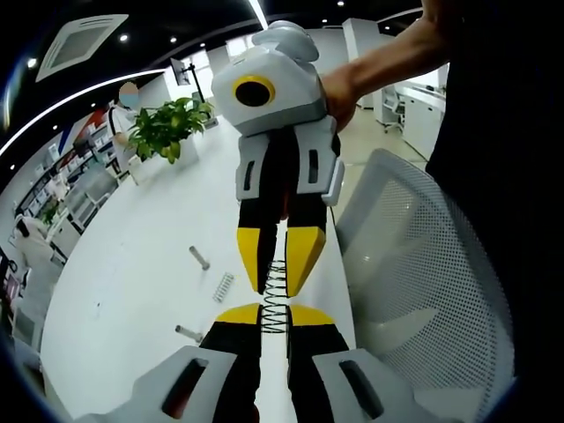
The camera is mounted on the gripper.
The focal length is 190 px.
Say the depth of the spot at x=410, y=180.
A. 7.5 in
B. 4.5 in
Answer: A
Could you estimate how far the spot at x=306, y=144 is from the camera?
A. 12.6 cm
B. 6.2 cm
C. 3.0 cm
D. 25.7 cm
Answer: A
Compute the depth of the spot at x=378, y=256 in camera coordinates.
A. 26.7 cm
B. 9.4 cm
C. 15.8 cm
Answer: A
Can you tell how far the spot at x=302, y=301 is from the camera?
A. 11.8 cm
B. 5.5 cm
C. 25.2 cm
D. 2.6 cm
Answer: C
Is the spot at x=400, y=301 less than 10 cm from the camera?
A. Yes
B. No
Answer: B
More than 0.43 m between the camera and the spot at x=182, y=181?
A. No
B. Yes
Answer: B
